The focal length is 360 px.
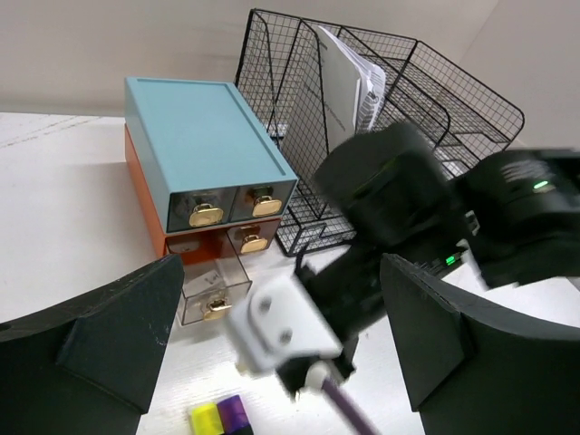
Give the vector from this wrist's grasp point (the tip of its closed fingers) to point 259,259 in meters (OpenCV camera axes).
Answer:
(-0.043, 0.039, 0.382)

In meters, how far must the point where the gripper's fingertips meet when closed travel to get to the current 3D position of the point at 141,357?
0.063

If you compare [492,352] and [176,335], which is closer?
[492,352]

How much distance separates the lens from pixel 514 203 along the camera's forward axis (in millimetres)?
197

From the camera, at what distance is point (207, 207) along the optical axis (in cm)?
40.1

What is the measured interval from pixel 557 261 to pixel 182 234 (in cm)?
36.6

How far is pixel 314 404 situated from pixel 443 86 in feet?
2.852

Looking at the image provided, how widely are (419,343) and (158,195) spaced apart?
0.368 metres

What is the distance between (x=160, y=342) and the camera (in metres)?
0.124

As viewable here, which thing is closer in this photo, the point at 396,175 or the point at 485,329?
the point at 485,329

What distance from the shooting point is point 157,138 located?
16.42 inches

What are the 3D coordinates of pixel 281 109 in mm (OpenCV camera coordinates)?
(-24, -240, 749)

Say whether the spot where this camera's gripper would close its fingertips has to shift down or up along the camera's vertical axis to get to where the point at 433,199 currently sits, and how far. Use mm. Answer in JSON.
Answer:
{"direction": "up", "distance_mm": 29}

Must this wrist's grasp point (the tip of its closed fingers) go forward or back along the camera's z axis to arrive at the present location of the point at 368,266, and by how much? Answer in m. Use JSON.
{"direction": "forward", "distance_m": 0.087}

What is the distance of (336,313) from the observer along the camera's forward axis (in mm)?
238

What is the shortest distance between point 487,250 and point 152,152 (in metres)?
0.354

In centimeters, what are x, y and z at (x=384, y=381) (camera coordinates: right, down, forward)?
(12.0, 20.8, 45.9)

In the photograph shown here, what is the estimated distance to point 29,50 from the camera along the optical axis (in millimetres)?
542

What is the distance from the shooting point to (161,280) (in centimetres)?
12.6

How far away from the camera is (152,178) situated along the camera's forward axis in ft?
1.379

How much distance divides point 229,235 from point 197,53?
15.04 inches

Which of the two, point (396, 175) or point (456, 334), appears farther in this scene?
point (396, 175)

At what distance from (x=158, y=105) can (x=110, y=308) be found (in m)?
0.430

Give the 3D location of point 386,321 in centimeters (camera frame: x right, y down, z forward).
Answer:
(14.0, 14.7, 52.8)

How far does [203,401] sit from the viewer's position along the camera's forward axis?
14.83 inches

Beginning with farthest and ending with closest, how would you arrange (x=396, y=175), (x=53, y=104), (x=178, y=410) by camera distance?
(x=53, y=104) → (x=178, y=410) → (x=396, y=175)

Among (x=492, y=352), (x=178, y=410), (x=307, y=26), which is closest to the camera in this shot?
(x=492, y=352)
